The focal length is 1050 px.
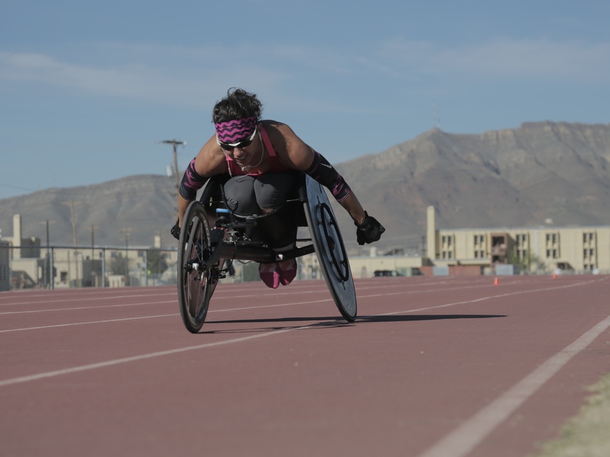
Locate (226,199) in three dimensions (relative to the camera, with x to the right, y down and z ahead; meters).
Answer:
(-0.70, -0.26, 9.30)

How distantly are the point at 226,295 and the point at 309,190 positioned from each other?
11.6m

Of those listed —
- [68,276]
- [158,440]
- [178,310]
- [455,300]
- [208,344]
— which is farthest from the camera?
[68,276]

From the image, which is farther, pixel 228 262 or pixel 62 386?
pixel 228 262

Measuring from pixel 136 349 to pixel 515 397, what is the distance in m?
3.23

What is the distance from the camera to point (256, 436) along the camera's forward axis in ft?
12.8

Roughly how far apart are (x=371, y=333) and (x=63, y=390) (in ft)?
12.8

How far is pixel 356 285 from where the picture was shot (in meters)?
41.7

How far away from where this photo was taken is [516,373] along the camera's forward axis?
5662 millimetres

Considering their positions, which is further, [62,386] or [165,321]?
[165,321]

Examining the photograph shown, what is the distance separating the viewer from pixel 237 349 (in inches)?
282

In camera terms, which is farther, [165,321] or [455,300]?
[455,300]

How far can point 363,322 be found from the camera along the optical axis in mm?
10245

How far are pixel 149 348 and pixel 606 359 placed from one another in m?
3.07

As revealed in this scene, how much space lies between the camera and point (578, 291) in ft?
75.4

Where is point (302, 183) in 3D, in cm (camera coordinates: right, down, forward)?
(-2, -40, 934)

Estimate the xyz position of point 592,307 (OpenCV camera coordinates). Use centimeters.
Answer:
(380, 104, 1383)

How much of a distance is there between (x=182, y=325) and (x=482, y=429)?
615cm

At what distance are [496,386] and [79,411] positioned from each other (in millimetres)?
2007

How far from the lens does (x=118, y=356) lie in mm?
6714

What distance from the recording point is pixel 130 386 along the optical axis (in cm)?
524

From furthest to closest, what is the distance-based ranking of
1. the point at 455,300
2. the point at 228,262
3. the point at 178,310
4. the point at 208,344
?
the point at 455,300
the point at 178,310
the point at 228,262
the point at 208,344

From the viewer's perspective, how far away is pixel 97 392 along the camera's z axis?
199 inches
